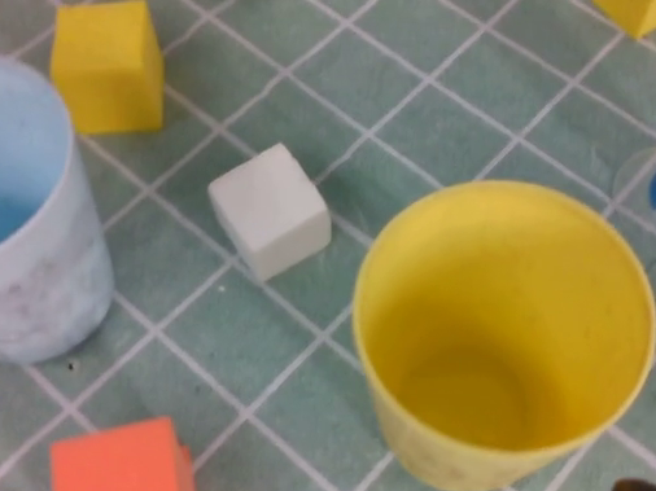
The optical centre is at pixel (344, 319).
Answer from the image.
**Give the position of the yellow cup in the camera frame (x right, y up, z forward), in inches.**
(2.5, -0.7, 12.1)

